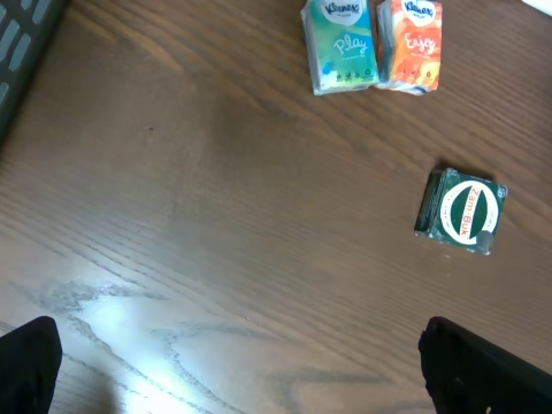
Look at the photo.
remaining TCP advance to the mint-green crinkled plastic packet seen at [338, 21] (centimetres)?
26.5 cm
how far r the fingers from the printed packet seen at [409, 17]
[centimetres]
31.3 cm
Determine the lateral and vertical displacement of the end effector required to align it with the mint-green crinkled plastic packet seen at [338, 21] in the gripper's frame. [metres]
0.082 m right and 0.076 m up
